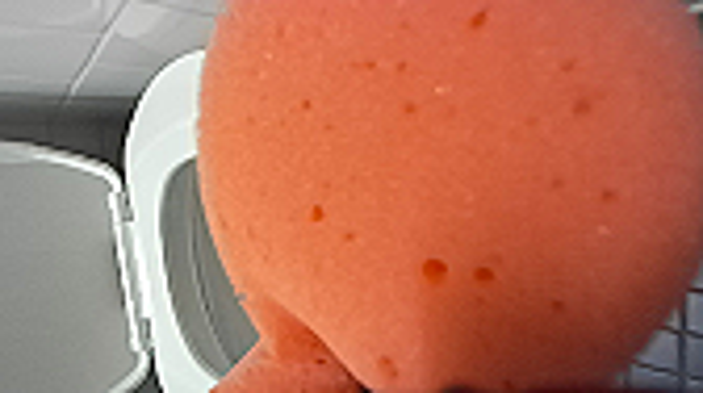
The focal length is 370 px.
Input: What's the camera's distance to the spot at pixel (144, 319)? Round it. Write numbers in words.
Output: Forty-seven centimetres.
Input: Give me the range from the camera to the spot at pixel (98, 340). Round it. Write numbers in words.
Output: Forty-six centimetres.
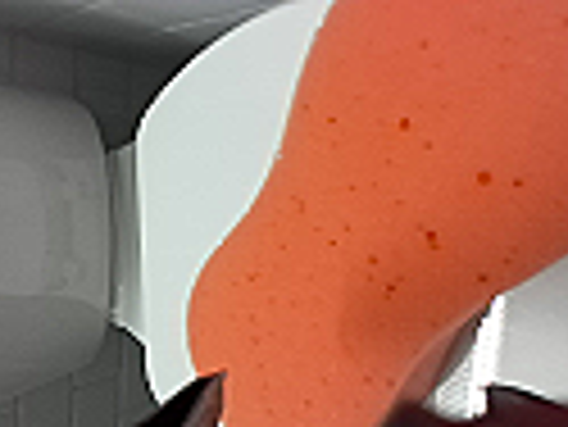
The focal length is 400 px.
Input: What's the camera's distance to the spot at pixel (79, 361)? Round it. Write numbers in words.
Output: Forty-nine centimetres.
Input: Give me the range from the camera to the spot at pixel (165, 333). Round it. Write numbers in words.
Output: Thirty-seven centimetres.
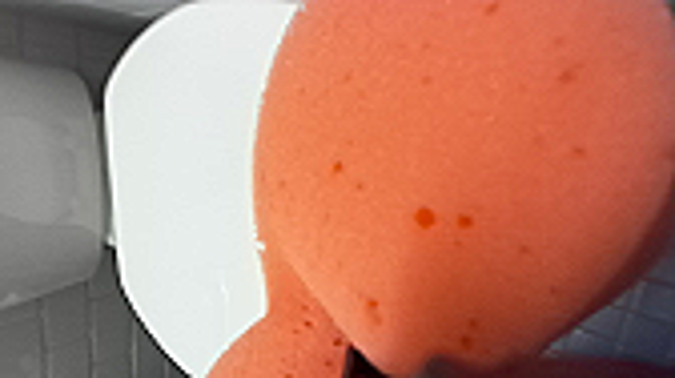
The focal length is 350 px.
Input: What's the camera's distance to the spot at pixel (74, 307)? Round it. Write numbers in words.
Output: Sixty-nine centimetres.
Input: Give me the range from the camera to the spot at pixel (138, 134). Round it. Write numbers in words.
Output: Forty-two centimetres.
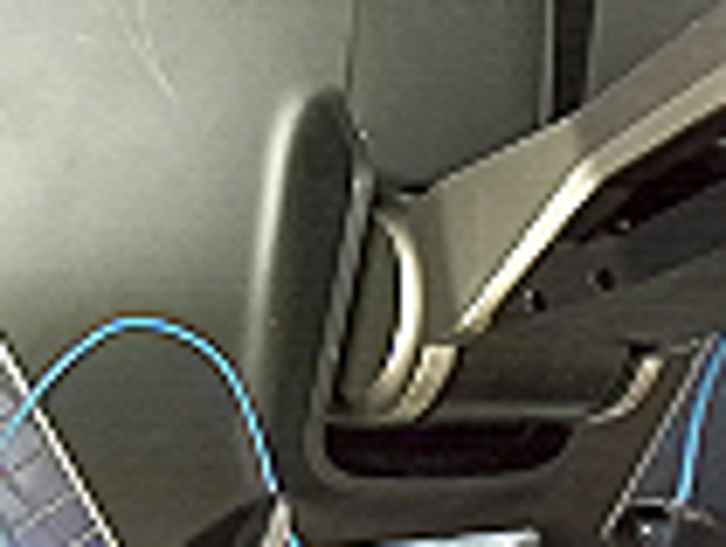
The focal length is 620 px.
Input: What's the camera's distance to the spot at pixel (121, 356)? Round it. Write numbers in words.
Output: Thirty centimetres.
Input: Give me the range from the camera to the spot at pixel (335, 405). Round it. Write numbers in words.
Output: Thirty-four centimetres.
